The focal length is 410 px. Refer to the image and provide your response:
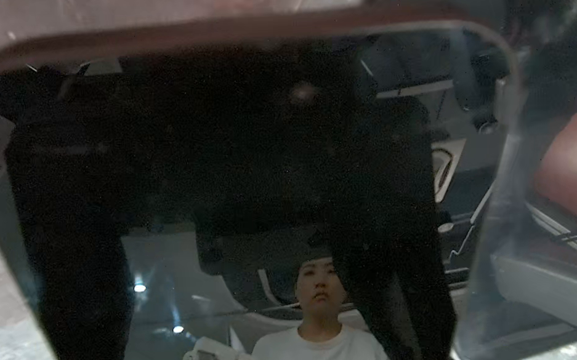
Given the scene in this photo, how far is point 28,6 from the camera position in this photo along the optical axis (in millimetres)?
103

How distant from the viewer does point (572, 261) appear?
0.439ft

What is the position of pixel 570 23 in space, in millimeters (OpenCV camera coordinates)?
(74, -39, 111)

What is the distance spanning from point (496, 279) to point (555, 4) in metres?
0.075

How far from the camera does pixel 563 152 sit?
123mm

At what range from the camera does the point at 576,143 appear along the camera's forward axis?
0.400 ft

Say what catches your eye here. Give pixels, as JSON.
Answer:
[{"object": "dark-screened phone", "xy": [225, 196]}]

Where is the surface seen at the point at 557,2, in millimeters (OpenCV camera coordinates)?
(70, -43, 109)

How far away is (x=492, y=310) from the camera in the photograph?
13.6 cm

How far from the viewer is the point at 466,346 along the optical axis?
0.459 ft

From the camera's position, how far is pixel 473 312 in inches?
5.34

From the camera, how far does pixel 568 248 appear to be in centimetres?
13.2

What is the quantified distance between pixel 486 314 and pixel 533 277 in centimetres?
1.8
